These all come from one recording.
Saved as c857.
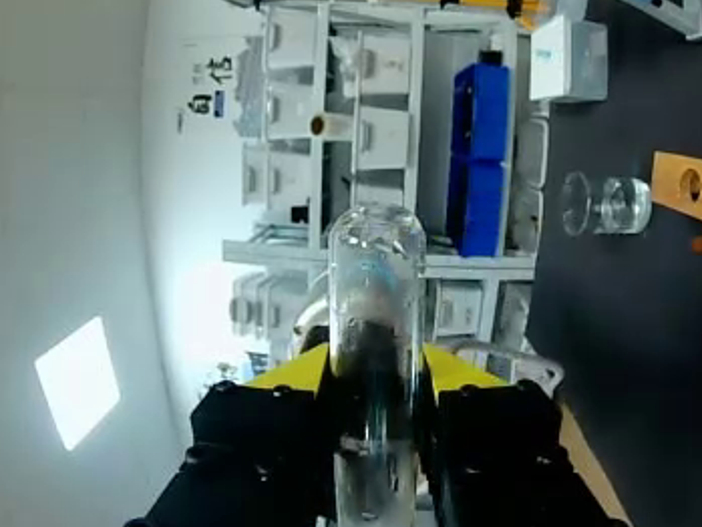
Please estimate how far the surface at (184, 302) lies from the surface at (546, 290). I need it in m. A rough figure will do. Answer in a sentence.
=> The 3D distance between the surface at (184, 302) and the surface at (546, 290) comes to 2.5 metres.
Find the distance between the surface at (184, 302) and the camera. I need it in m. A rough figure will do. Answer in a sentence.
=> In this image, the depth of the surface at (184, 302) is roughly 2.7 metres.
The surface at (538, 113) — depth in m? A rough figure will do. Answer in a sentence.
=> The estimated depth of the surface at (538, 113) from the camera is 1.8 metres.
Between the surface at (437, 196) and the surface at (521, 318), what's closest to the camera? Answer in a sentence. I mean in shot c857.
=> Measured from the camera, the closer of the surface at (437, 196) and the surface at (521, 318) is the surface at (521, 318).
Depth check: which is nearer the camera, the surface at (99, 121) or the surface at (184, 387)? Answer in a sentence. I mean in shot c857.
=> The nearer to the camera, of the surface at (99, 121) and the surface at (184, 387), is the surface at (99, 121).
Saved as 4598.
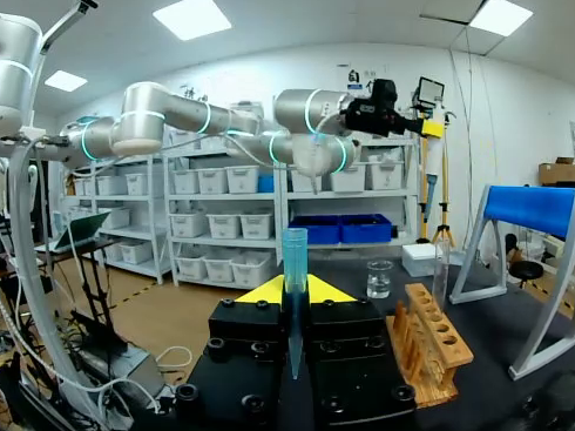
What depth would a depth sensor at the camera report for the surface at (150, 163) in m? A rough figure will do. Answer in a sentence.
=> Relative to the camera, the surface at (150, 163) sits at a depth of 2.2 metres.
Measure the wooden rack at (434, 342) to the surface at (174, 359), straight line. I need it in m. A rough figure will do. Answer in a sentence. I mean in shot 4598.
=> A straight line from the wooden rack at (434, 342) to the surface at (174, 359) would be 1.5 metres long.
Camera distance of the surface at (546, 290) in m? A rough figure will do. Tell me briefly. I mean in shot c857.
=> The depth of the surface at (546, 290) is 0.7 metres.
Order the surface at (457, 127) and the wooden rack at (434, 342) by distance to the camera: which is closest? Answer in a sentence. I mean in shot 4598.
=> Checking the surface at (457, 127) against the wooden rack at (434, 342), the one with less depth is the wooden rack at (434, 342).
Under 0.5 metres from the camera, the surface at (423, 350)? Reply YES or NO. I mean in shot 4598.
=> YES.
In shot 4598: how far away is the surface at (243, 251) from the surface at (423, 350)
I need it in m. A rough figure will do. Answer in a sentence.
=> The surface at (243, 251) lies at a distance from the surface at (423, 350) of about 2.3 metres.
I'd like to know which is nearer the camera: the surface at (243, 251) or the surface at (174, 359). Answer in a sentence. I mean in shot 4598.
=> Of the surface at (243, 251) and the surface at (174, 359), the camera is closer to the surface at (174, 359).
